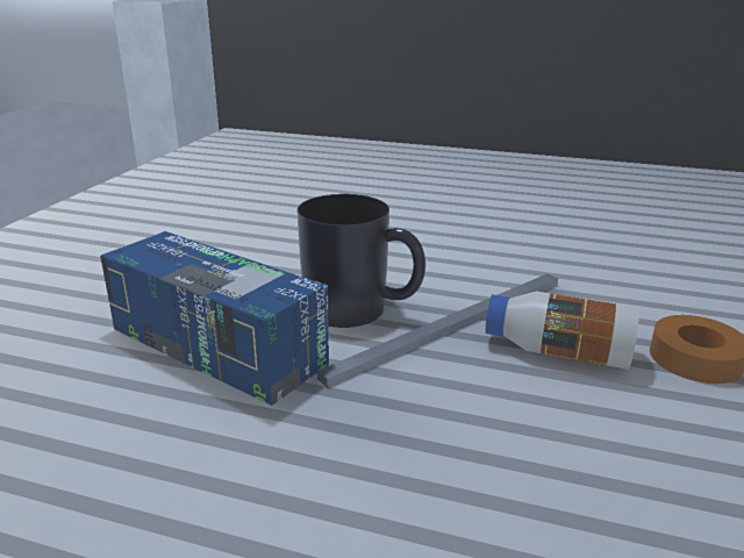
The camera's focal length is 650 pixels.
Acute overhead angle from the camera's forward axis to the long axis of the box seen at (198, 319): 55 deg
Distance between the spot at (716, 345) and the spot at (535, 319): 14cm
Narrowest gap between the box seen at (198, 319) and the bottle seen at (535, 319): 12cm
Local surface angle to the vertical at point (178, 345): 0 deg
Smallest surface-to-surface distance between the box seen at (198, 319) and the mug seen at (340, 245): 4cm
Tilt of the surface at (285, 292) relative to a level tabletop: 0 deg
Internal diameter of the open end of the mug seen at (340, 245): 7cm
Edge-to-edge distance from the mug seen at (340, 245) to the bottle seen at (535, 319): 5cm
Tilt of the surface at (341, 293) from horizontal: 88 deg
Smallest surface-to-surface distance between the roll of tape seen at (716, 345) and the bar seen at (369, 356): 10cm
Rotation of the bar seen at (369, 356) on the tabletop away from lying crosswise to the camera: 39 deg
